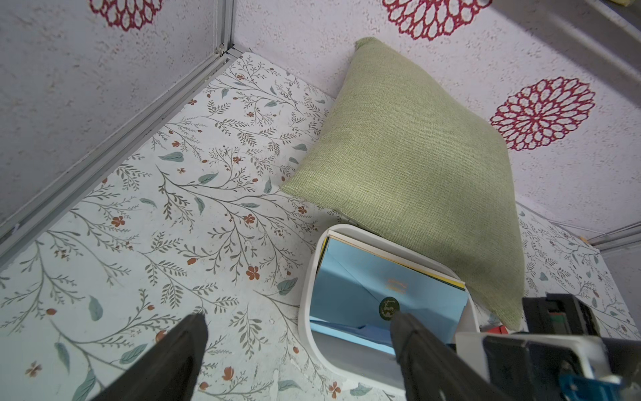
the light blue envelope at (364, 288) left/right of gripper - Right.
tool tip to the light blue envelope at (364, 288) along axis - 14.0 cm.
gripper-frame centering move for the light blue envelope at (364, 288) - Right: 7.3 cm; down: 13.2 cm.
